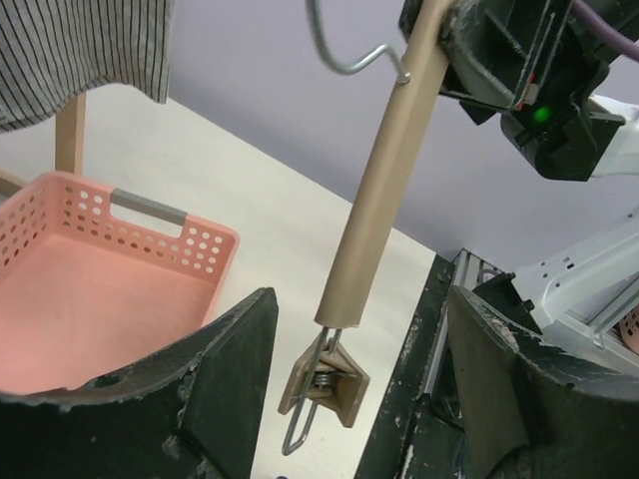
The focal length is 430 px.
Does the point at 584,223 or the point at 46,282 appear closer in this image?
the point at 46,282

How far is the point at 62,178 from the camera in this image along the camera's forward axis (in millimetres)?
481

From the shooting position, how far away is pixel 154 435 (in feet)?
0.21

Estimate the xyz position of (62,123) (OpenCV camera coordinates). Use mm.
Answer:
(-260, -119, 469)

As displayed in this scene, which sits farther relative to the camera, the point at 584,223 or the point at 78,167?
the point at 584,223

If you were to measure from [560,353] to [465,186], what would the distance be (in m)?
0.74

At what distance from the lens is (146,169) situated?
0.68 m

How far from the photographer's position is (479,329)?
0.10m

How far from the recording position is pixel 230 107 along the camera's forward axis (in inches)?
35.69

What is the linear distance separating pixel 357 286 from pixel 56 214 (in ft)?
1.53

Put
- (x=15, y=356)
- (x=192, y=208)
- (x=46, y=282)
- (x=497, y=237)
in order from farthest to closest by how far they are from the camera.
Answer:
(x=497, y=237)
(x=192, y=208)
(x=46, y=282)
(x=15, y=356)

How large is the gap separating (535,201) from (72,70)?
2.298ft

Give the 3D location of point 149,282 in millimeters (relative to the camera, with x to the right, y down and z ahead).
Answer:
(-192, 50, 516)

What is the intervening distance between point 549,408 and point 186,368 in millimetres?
63

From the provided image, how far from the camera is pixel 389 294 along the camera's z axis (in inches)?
26.00

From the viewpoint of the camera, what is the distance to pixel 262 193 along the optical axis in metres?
0.74

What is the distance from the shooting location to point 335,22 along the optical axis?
0.74m

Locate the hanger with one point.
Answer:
(377, 191)
